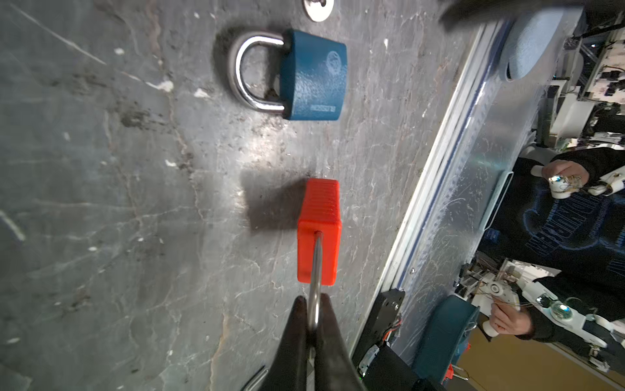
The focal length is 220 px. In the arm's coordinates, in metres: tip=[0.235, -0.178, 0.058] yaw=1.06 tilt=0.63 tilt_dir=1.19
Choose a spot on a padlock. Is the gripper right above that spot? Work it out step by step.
Padlock: at (313, 67)
Where the gripper would land: (257, 244)
Error right in the image ≈ 0.031 m
Error up in the image ≈ 0.092 m
Image right, in the arm's axes = (cos(yaw), sin(yaw)) = (cos(1.06), sin(1.06)) = (0.489, 0.872)
Image up, in the arm's axes = (-sin(yaw), cos(yaw)) = (-0.872, 0.489)
Move = error right · image right + error up · image up = 0.031 · (0.489, 0.872) + 0.092 · (-0.872, 0.489) = (-0.065, 0.072) m
Goal = tip + move = (0.235, -0.178) + (-0.065, 0.072) = (0.170, -0.106) m
Length of the move = √((-0.065)² + 0.072²) = 0.097 m
Lined up (within 0.02 m)? 0.097 ≥ 0.02, so no
